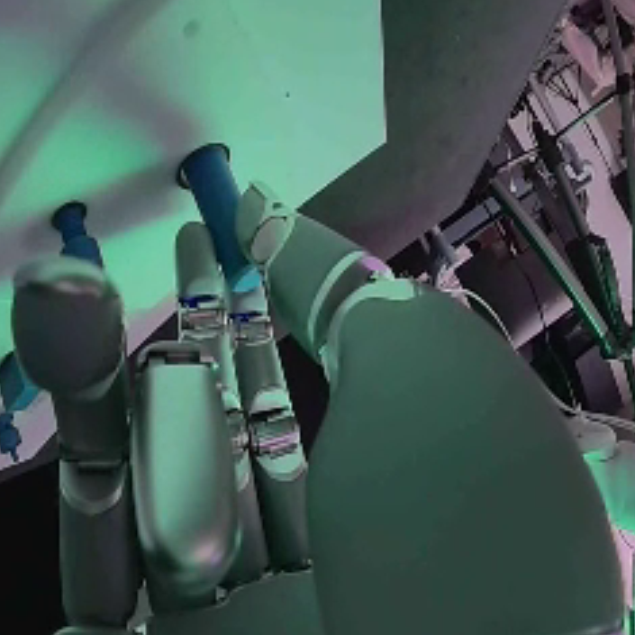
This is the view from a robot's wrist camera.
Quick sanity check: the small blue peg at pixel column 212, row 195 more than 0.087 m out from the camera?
yep

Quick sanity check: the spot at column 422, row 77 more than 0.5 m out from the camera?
nope

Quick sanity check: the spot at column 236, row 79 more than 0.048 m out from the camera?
yep

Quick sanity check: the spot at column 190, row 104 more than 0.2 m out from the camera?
nope

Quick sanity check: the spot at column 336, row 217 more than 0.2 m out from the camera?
yep

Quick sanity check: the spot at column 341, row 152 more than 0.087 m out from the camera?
yep

